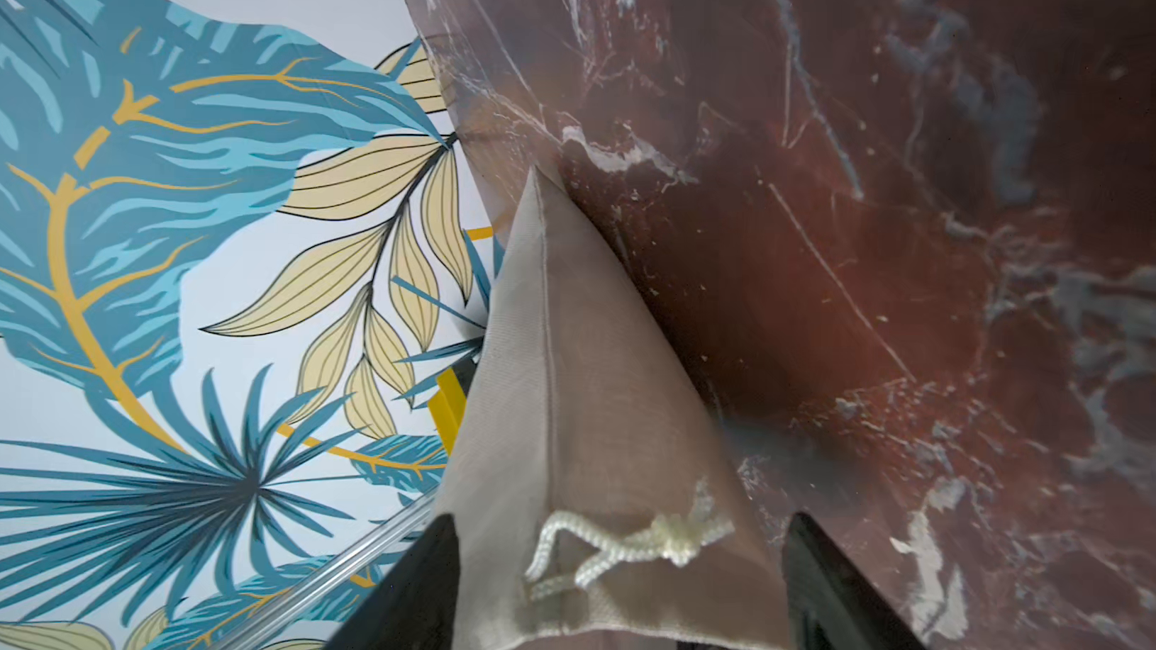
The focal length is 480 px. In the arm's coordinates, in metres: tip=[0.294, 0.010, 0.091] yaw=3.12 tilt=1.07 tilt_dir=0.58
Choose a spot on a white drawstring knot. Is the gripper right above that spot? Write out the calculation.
White drawstring knot: at (645, 548)
Going straight down, the gripper lands at: (895, 324)
Gap right in the image ≈ 0.003 m
Gap up in the image ≈ -0.016 m
Image right, in the arm's axes = (cos(yaw), sin(yaw)) = (cos(3.12), sin(3.12)) = (-1.000, 0.022)
Image up, in the arm's axes = (-sin(yaw), cos(yaw)) = (-0.022, -1.000)
Move = gap right × image right + gap up × image up = 0.003 × (-1.000, 0.022) + (-0.016) × (-0.022, -1.000) = (-0.003, 0.016) m
Goal = tip + move = (0.294, 0.010) + (-0.003, 0.016) = (0.291, 0.026) m
Length of the move = √((-0.003)² + 0.016²) = 0.016 m
Lined up (within 0.02 m)? 0.016 < 0.02, so yes
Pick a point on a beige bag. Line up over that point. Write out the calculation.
Beige bag: at (588, 430)
Going straight down, the gripper lands at: (895, 324)
Gap right in the image ≈ -0.034 m
Gap up in the image ≈ -0.052 m
Image right, in the arm's axes = (cos(yaw), sin(yaw)) = (cos(3.12), sin(3.12)) = (-1.000, 0.022)
Image up, in the arm's axes = (-sin(yaw), cos(yaw)) = (-0.022, -1.000)
Move = gap right × image right + gap up × image up = -0.034 × (-1.000, 0.022) + (-0.052) × (-0.022, -1.000) = (0.035, 0.051) m
Goal = tip + move = (0.294, 0.010) + (0.035, 0.051) = (0.329, 0.061) m
Length of the move = √(0.035² + 0.051²) = 0.062 m
Lined up before moving (within 0.02 m)? 0.062 ≥ 0.02, so no
